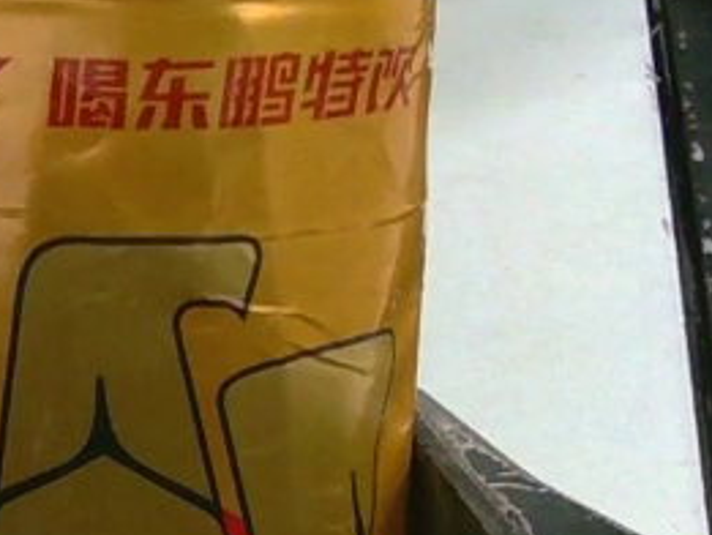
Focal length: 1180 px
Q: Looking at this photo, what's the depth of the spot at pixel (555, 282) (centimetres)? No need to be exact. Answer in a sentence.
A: That's 34 centimeters.
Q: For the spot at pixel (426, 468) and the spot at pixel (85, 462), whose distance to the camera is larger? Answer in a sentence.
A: That's the spot at pixel (426, 468).
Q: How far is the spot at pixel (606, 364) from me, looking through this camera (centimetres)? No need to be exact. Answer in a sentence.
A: That's 32 centimeters.
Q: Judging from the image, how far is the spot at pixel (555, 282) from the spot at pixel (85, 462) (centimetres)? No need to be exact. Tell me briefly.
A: Around 25 centimeters, point to point.
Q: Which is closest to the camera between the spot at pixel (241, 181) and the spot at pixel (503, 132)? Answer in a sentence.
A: The spot at pixel (241, 181) is nearer the lens.
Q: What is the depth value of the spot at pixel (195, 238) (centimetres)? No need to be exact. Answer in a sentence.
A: It's roughly 9 centimeters from the lens.
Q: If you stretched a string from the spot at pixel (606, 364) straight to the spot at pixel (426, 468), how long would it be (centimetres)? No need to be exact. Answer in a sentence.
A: It comes to 21 centimeters.
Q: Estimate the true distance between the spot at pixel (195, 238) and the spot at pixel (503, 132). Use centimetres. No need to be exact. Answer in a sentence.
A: It comes to 29 centimeters.
